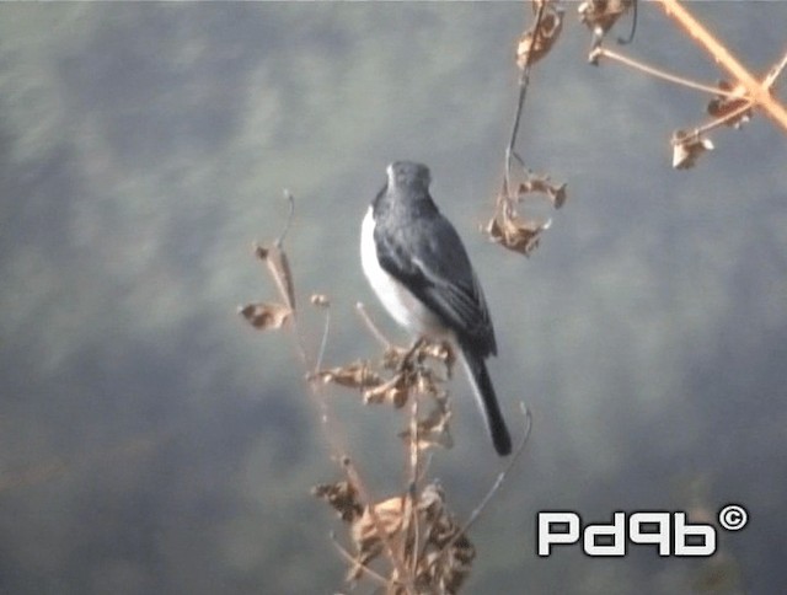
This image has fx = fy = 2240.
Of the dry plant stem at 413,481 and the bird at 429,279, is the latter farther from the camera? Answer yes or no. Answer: yes
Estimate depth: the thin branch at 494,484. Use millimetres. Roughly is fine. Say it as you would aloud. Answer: one thousand one hundred thirty-one millimetres
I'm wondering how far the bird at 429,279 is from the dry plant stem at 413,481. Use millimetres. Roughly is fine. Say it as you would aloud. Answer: two hundred eight millimetres
